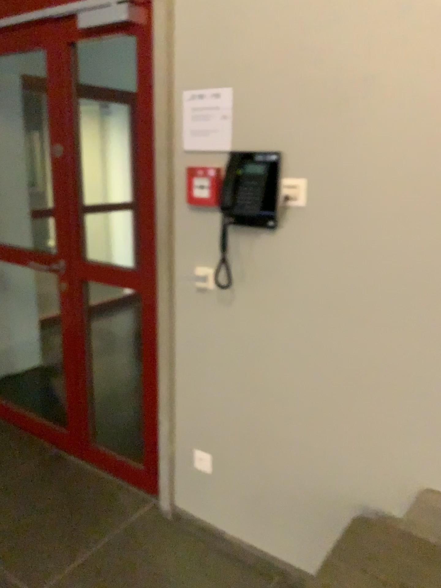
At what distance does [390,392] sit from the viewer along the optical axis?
5.18 ft

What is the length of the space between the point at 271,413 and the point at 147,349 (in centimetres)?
61

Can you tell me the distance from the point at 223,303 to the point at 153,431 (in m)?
0.73

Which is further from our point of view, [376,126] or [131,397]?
[131,397]

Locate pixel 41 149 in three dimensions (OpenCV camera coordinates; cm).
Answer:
(-124, -96, 346)

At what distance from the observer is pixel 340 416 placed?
1703 millimetres

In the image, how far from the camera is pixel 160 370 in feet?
6.92

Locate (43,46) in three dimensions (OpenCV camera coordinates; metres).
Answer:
(-0.78, -1.07, 2.22)

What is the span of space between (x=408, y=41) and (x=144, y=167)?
1013mm

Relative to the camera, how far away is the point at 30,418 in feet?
9.85

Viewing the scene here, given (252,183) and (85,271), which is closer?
(252,183)

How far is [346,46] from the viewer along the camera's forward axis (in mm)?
1446

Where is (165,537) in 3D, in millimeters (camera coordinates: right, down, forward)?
(-232, 1072, 2141)

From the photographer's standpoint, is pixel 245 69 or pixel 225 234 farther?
pixel 225 234

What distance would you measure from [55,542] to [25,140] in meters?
2.54

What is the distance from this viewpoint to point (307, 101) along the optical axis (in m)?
1.54

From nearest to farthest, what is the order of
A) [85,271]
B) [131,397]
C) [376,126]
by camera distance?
[376,126] < [85,271] < [131,397]

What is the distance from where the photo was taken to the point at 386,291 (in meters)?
1.52

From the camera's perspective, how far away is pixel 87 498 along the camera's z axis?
7.77 ft

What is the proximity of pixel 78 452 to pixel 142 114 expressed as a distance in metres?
1.78

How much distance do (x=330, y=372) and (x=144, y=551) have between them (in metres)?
1.12

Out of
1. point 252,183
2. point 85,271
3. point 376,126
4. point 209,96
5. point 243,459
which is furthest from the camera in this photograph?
point 85,271

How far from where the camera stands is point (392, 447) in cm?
161
